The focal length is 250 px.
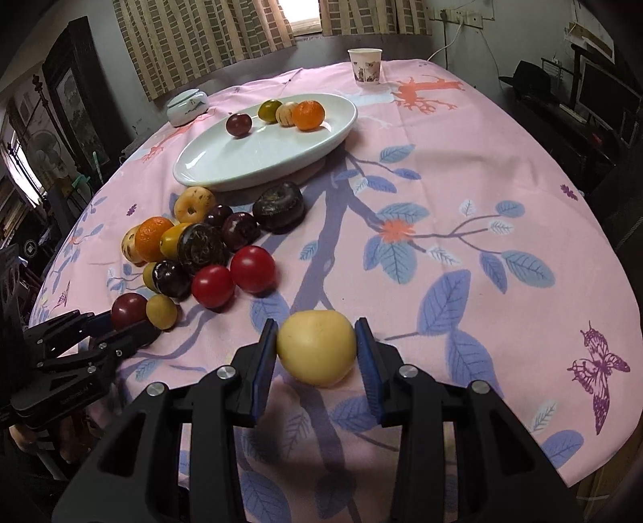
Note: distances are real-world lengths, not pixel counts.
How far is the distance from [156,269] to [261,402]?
15.2 cm

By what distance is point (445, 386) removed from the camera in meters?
0.068

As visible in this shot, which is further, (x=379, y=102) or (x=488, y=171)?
(x=379, y=102)

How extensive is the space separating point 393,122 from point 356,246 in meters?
0.220

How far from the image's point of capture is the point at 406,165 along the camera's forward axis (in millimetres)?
223

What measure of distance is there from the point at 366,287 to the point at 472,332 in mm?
73

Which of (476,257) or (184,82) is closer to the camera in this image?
(476,257)

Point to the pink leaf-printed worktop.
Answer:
(461, 169)

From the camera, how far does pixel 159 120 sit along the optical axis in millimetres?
1170

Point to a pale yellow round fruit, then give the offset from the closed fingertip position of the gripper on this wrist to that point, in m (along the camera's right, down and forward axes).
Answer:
[317, 346], offset (-0.002, -0.001, -0.029)

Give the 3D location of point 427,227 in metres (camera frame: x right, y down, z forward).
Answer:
(0.082, -0.027, 0.172)

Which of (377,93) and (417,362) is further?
(377,93)

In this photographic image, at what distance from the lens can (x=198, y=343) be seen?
5.95 inches

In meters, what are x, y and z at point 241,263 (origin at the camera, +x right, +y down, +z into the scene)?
(-0.051, 0.000, 0.158)

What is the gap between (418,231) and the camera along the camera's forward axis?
0.172m

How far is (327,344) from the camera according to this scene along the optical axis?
0.331ft

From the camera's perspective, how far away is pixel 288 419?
0.315ft

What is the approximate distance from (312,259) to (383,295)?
5.9 cm

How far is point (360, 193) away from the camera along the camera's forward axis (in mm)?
214
